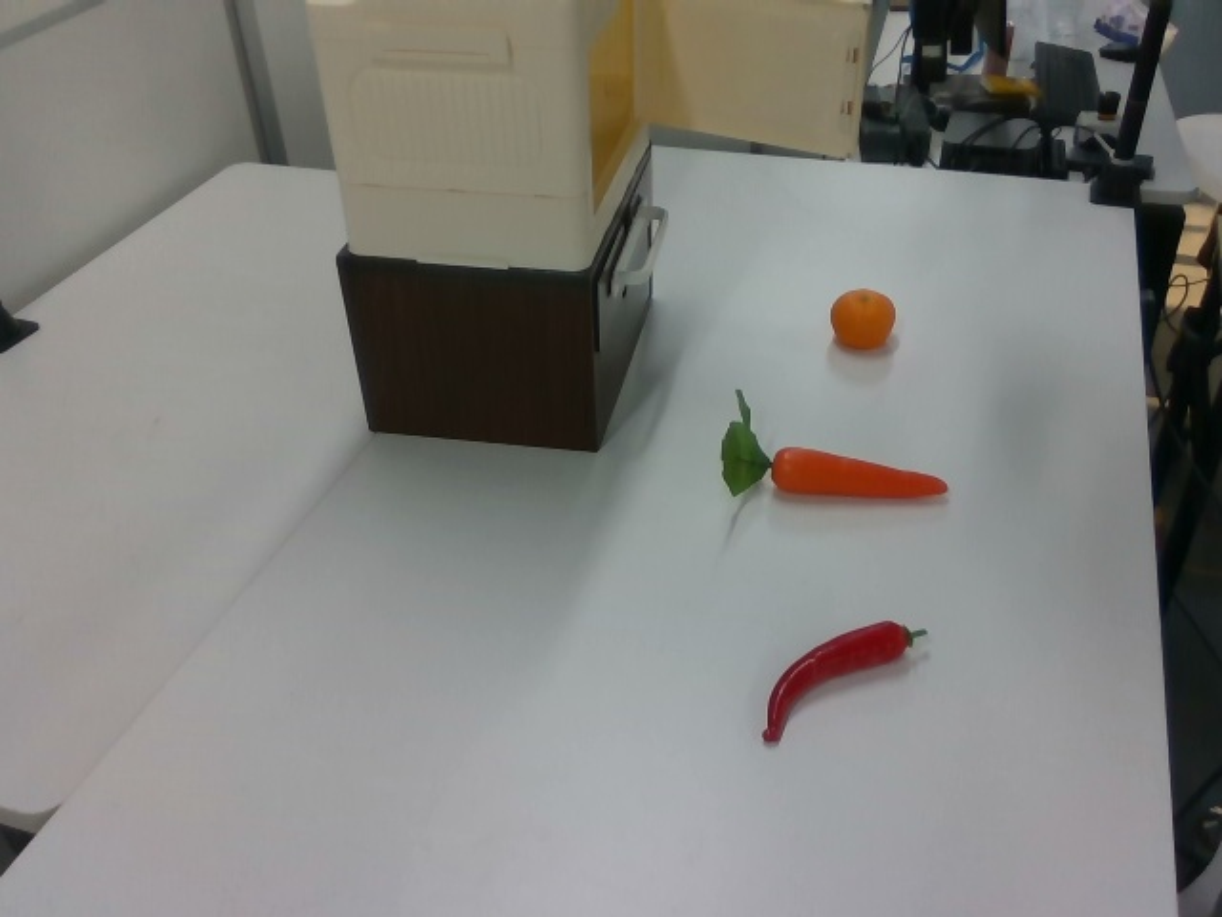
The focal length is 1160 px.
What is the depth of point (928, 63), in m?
1.102
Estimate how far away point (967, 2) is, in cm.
115.5
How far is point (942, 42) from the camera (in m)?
1.094
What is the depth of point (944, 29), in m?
1.082
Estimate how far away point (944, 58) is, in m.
1.099
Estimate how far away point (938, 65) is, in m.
1.099
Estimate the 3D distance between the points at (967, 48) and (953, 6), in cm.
10.3
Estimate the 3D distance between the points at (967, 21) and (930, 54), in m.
0.098
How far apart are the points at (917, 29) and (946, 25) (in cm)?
3.0
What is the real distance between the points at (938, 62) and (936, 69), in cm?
0.7
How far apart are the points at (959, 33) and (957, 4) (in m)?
0.094
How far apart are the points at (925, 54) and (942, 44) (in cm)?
1.7
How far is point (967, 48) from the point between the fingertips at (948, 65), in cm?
4.5
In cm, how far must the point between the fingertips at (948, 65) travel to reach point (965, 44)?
4.5
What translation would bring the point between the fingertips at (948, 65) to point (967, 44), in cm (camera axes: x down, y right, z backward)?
-2.9, 2.6, -2.3
